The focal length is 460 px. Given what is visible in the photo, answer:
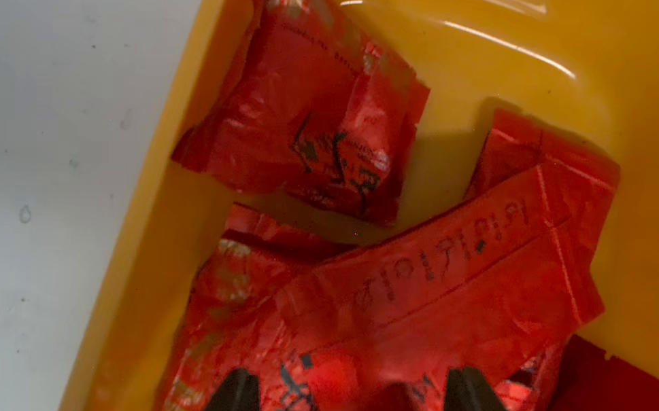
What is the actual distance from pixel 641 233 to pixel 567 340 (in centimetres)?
4.2

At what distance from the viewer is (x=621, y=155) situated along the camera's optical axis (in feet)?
0.545

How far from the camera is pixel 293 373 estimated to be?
14.0cm

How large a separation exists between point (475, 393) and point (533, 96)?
128 mm

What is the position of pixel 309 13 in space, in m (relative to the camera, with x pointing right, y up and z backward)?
(-0.005, 0.049, -0.118)

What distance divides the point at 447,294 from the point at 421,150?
5.6 centimetres

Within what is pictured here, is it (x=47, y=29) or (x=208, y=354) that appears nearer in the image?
(x=208, y=354)

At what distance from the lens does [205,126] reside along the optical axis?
0.115 meters

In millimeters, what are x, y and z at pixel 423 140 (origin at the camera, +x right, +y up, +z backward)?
(37, 25, -176)

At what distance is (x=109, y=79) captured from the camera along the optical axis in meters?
0.174

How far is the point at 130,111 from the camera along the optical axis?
175 millimetres

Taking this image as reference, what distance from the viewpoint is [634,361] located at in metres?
0.142

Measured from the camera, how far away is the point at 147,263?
0.394 feet

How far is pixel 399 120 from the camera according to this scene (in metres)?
0.155

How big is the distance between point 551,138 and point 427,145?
4.6 cm

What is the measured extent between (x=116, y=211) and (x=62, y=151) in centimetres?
2.9

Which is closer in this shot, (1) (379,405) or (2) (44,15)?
(1) (379,405)

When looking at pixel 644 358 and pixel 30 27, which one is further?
pixel 30 27

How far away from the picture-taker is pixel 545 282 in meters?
0.149

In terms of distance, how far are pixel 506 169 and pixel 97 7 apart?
0.543ft

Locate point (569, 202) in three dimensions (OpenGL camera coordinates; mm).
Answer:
(85, 2, -158)
